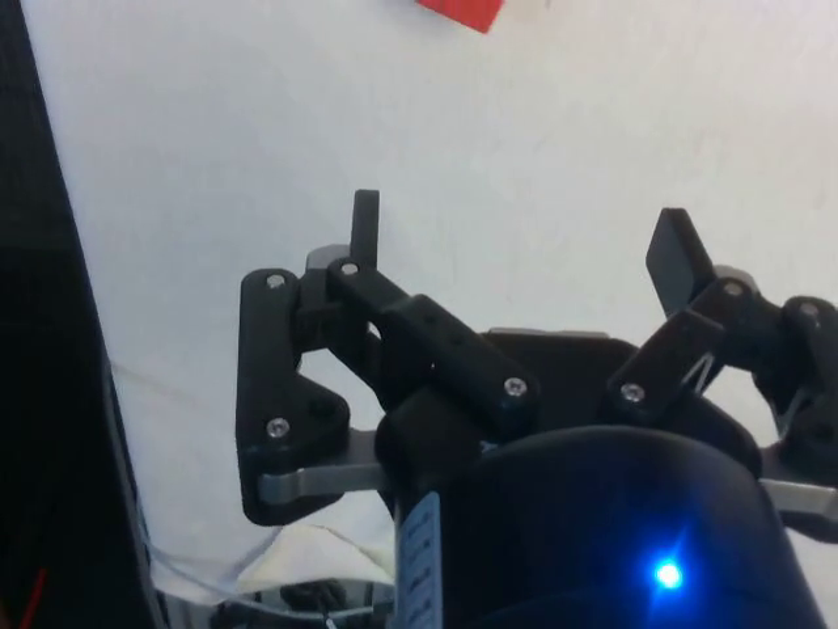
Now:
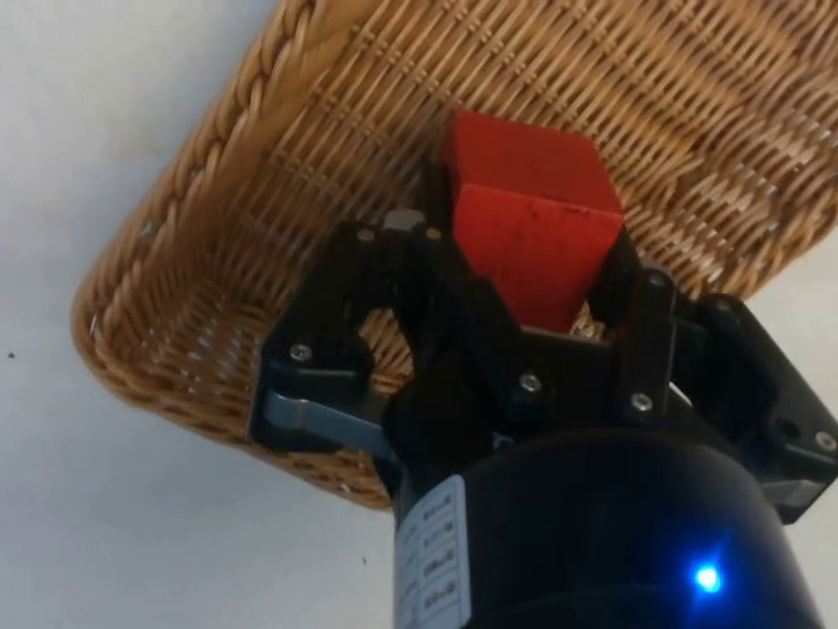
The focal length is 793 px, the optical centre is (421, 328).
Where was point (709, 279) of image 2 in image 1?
out of view
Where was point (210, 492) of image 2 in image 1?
out of view
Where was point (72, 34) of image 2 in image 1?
out of view
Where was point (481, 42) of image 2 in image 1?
out of view
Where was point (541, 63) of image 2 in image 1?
out of view
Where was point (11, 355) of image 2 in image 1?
out of view
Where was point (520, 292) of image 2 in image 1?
out of view
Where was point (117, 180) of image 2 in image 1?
out of view
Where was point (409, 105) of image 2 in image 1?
out of view
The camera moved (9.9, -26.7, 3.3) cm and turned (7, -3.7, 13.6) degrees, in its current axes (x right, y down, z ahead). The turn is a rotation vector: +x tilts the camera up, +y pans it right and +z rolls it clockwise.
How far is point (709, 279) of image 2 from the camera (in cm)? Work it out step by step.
In image 1: out of view, so can't triangulate
Depth ≈ 29.5 cm
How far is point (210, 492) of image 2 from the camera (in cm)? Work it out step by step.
In image 1: out of view, so can't triangulate
Depth ≈ 39.9 cm
